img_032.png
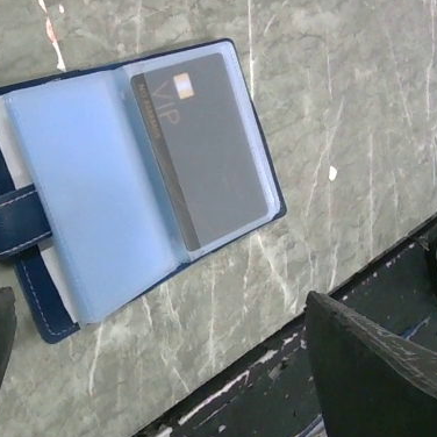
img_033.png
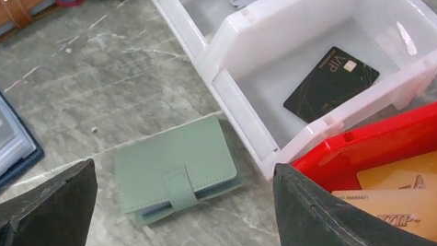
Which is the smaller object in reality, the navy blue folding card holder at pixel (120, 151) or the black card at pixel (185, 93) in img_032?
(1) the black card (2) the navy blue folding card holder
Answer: 1
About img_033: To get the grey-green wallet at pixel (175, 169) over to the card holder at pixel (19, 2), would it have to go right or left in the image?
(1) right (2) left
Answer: 2
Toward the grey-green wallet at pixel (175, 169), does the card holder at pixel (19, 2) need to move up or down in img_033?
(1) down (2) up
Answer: 1
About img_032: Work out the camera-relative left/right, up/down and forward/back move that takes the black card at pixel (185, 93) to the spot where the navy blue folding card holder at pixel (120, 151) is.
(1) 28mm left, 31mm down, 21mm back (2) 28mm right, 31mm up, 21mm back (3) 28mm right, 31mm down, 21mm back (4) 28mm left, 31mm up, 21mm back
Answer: 1
